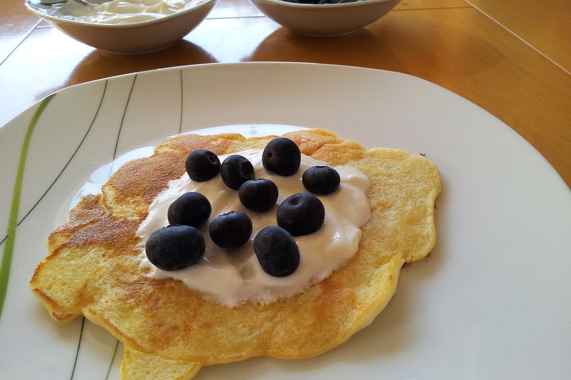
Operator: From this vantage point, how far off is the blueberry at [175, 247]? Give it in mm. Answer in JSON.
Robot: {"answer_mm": 166}
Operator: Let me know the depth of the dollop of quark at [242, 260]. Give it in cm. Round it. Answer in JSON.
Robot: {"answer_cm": 17}
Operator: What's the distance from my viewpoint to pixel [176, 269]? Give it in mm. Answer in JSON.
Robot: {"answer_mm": 172}
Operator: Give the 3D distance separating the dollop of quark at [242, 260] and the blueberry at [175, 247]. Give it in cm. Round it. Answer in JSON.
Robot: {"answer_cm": 2}
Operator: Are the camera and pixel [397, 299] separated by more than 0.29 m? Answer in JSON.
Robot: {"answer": false}
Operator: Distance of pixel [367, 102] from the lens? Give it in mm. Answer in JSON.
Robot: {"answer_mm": 236}
